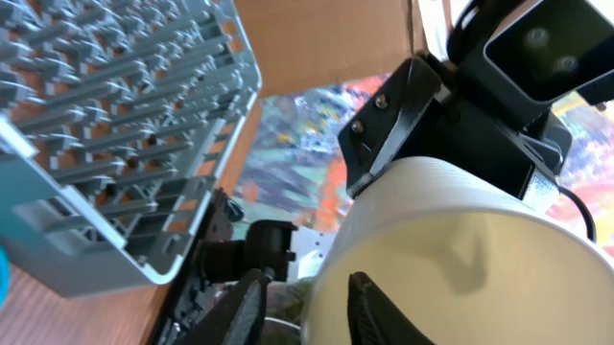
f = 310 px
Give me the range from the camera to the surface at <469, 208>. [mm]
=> 82 millimeters.
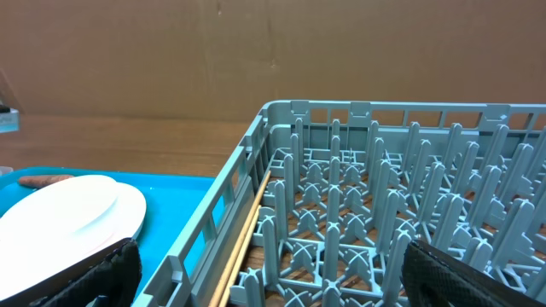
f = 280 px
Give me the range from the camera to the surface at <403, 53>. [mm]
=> 510 millimeters.
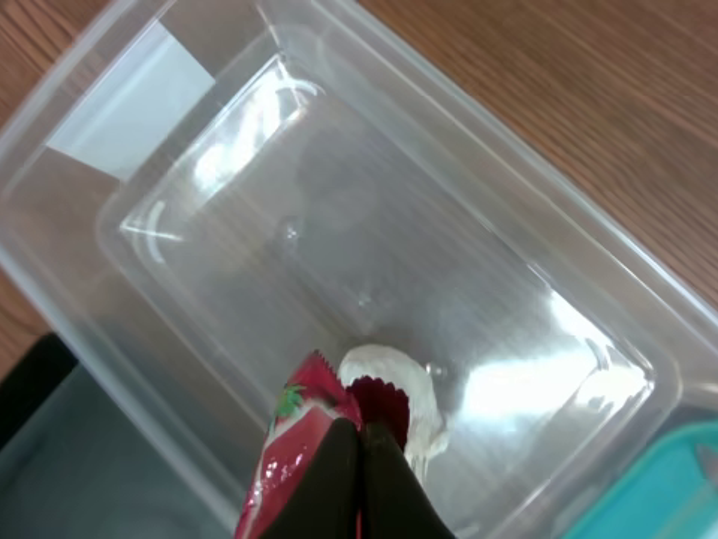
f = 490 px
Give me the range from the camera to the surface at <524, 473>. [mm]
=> 272 millimeters.
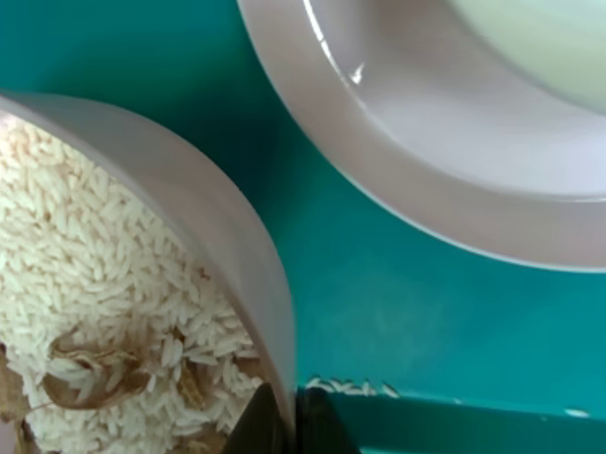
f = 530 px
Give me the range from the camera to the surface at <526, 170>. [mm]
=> 147 millimeters.
